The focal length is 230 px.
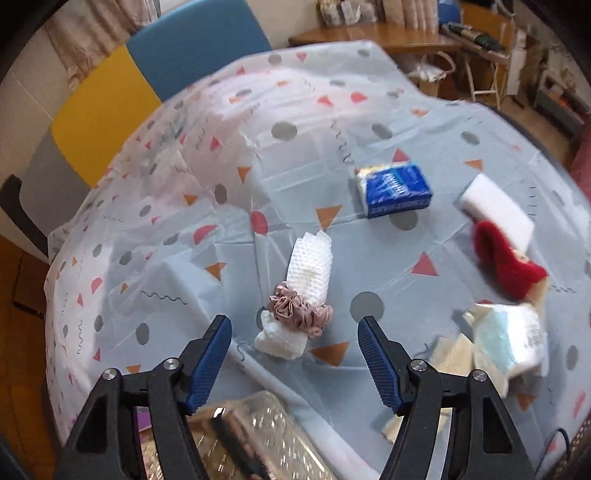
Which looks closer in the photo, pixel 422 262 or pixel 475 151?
pixel 422 262

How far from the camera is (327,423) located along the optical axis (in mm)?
150

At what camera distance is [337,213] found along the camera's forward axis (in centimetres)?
22.6

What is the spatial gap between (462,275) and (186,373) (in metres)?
0.23

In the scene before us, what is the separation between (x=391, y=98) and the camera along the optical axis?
28.8 cm

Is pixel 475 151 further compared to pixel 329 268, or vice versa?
pixel 475 151

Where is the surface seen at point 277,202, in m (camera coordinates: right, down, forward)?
(-0.016, -0.053, 0.215)

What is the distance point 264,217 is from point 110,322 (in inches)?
12.15

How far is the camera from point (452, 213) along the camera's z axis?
197 mm

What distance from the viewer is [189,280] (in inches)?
9.00

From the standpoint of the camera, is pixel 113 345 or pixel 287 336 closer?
pixel 287 336

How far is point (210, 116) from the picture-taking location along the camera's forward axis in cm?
30.1

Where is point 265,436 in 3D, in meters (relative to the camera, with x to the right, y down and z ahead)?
(-0.017, 0.107, 0.104)

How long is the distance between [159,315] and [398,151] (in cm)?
36.4

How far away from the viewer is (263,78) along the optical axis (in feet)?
1.08

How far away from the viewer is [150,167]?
1.420ft

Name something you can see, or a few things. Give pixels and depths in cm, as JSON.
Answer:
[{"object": "patterned counter", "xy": [369, 259], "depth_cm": 20.5}, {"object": "rolled white cloth", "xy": [310, 267], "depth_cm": 18.3}]

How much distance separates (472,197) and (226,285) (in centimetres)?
27.7
